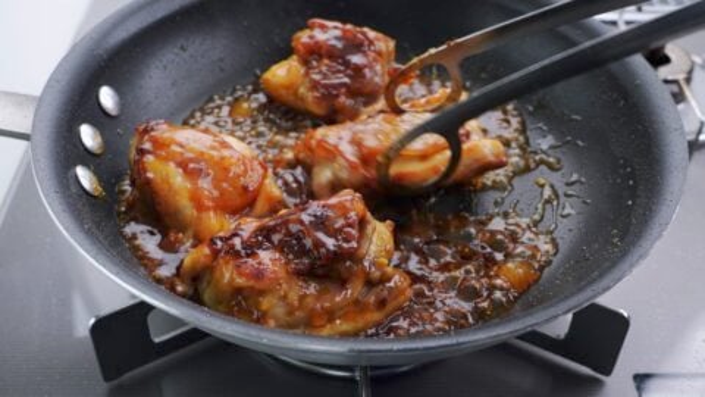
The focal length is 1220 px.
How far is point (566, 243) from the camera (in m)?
0.581
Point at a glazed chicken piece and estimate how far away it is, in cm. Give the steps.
Pixel: (303, 269)
Edges: (179, 272), (403, 272)
Apparent span = 403 − 179 = 224 px
True span ≈ 9.5 cm
Distance from the camera = focal length × true span ÷ apparent span = 1220 × 9.5 ÷ 224 = 51.7 cm
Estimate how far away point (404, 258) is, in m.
0.567
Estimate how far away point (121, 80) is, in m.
0.618
